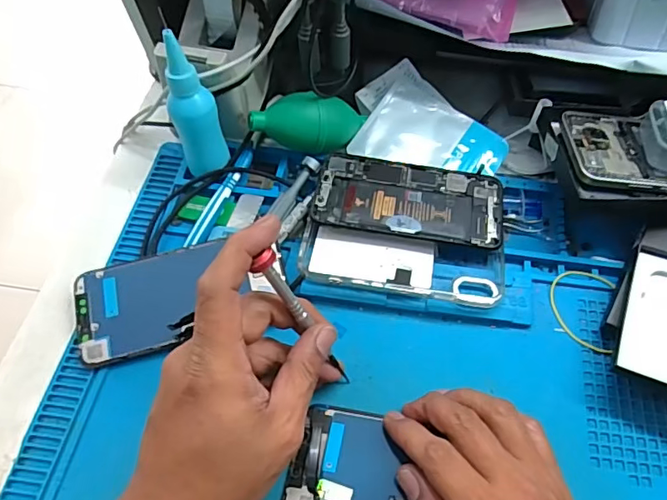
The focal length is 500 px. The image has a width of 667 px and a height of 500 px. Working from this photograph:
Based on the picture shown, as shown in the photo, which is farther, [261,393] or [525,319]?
[525,319]

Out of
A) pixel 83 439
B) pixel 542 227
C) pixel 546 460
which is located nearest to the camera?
pixel 546 460

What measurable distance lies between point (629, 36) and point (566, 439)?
32.1cm

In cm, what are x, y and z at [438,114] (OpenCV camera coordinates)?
(9.4, -12.1, 44.0)

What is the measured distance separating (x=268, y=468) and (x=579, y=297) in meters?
0.260

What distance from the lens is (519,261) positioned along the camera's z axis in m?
0.394

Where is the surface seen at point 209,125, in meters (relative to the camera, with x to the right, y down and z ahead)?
(-0.096, -0.098, 0.410)

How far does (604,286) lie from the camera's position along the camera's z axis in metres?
0.376

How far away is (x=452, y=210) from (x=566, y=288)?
10.9 cm

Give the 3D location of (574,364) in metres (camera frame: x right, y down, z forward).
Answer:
(0.175, 0.083, 0.350)

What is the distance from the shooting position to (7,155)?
1.517 m

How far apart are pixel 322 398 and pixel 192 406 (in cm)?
11.2

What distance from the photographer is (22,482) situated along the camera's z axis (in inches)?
13.44

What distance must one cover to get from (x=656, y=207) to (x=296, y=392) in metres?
0.310

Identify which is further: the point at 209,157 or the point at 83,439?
the point at 209,157

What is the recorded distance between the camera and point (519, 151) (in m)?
0.451

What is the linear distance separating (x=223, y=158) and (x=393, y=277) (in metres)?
0.179

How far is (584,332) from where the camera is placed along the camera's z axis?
36.2cm

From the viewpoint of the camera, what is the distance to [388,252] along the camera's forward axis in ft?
1.262

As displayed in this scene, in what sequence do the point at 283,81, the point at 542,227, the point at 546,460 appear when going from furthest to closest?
the point at 283,81, the point at 542,227, the point at 546,460

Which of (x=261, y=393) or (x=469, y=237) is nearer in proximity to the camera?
(x=261, y=393)

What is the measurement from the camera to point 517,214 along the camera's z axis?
0.416 m

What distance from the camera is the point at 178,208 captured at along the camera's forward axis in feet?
1.407
